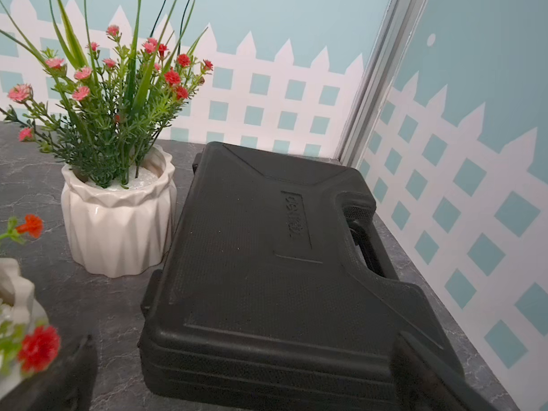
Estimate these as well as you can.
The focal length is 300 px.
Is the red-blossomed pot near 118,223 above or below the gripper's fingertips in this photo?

In the photo, the red-blossomed pot near 118,223 is above the gripper's fingertips.

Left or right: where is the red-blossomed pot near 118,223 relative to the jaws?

I'm going with left.

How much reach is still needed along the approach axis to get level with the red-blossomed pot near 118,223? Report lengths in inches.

5.0 in ahead.

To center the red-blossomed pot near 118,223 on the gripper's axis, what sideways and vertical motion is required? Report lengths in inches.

Move 3.8 in left and 1.3 in down.

